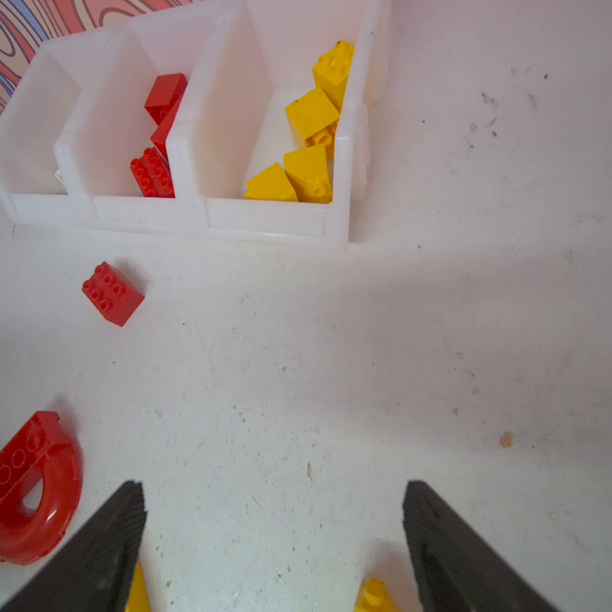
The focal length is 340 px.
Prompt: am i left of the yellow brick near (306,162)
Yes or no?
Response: yes

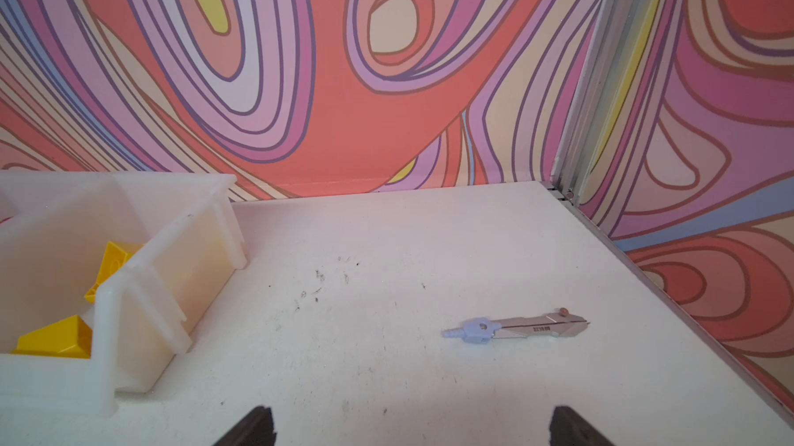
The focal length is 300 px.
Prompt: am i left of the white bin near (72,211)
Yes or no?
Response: no

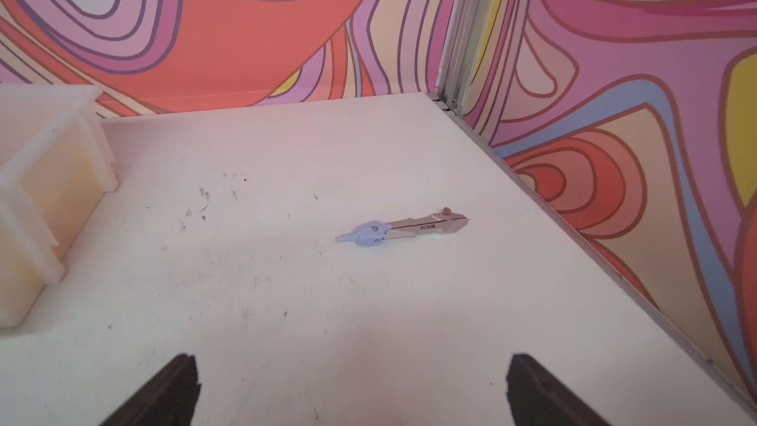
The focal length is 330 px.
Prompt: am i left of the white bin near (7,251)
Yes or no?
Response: no

